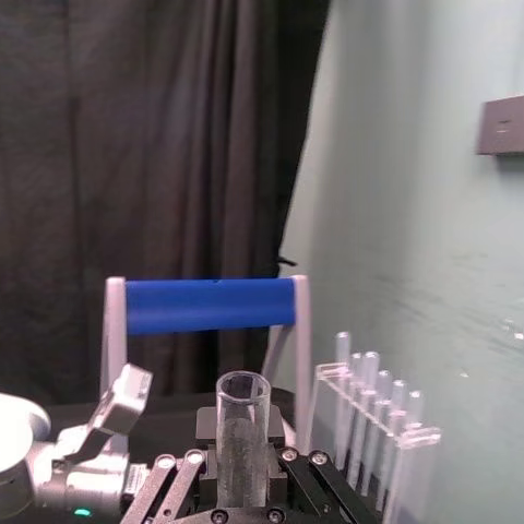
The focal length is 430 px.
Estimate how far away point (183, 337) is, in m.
1.10
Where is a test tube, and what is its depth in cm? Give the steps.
Location: (243, 392)
Edge pixels: (216, 439), (266, 439)
Size in pixels = 266 - 216 = 50 px
Real size ≈ 1.7 cm
Distance = focal length × real size / size in pixels = 430 × 1.7 / 50 = 14.6 cm
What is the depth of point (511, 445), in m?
0.71
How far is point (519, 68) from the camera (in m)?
0.68
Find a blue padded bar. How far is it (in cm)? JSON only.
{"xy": [161, 306], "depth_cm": 58.6}
